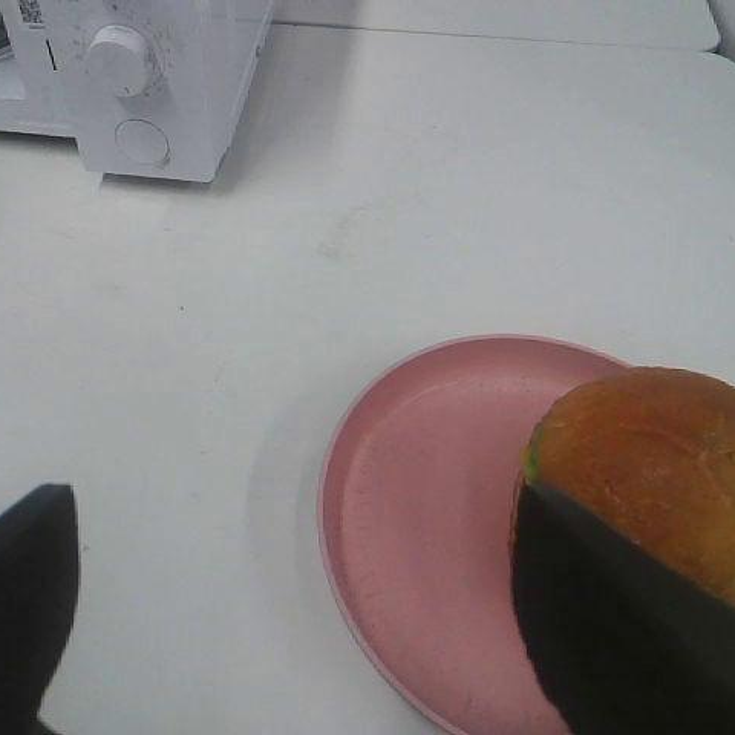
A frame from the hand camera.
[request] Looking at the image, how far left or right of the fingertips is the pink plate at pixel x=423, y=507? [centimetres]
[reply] 6.6 centimetres right
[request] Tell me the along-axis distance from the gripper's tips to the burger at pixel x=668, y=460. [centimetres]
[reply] 13.0 centimetres
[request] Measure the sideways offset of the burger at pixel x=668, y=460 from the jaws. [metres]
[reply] 0.131 metres right
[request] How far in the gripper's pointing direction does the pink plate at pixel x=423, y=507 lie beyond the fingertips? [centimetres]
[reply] 21.7 centimetres
